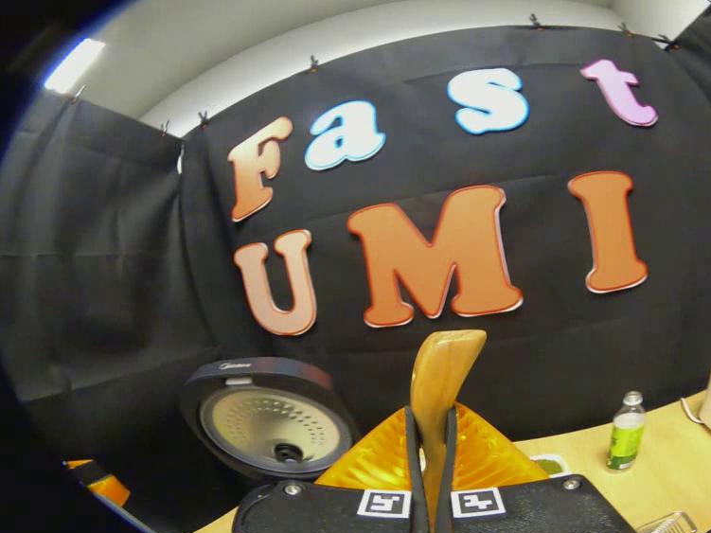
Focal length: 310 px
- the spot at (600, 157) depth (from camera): 18.7 inches
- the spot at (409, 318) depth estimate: 26.0 inches
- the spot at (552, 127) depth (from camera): 20.5 inches
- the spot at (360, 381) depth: 29.0 inches
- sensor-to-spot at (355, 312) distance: 28.5 inches
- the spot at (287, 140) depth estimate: 32.9 inches
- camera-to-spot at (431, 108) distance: 25.7 inches
